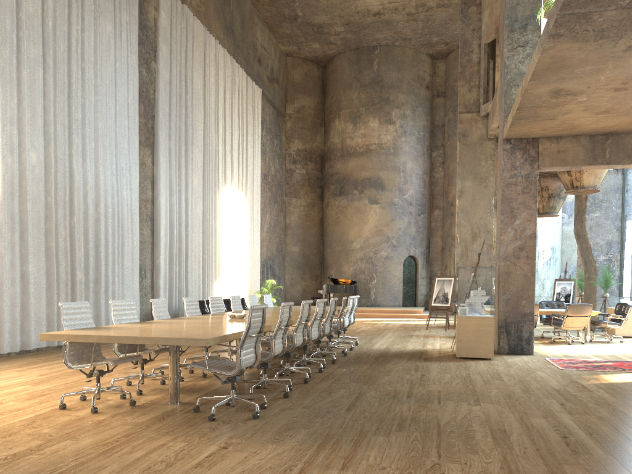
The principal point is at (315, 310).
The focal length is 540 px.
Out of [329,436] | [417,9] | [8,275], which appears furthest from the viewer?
[417,9]

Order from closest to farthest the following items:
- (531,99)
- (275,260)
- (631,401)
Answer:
1. (631,401)
2. (531,99)
3. (275,260)

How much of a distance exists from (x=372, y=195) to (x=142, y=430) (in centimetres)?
2040

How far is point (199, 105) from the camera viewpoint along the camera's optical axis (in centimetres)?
1545

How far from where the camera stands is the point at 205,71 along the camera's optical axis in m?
15.7

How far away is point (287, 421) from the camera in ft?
15.7

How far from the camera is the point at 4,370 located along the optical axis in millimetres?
7489

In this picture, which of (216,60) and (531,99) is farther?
(216,60)

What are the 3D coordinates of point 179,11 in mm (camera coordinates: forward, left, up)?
(14164, 3570, 7806)

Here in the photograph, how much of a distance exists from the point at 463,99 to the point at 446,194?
26.6 feet

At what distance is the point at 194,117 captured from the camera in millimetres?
15109

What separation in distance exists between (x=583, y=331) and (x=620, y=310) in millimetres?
3271

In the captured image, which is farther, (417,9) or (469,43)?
(417,9)

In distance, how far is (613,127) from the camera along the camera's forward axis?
8.91 metres

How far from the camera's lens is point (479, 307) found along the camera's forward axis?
24537 millimetres

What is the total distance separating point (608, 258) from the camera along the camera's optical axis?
50.0 ft

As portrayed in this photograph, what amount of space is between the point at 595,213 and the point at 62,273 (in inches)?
542

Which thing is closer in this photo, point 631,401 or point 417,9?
point 631,401

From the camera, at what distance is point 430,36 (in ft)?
73.5

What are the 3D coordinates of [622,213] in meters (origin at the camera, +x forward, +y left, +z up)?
(15.11, -8.54, 2.70)

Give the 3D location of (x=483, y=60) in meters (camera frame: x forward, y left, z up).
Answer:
(16.06, -4.96, 7.39)

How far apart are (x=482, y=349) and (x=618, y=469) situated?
551 centimetres

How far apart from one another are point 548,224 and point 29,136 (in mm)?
19872
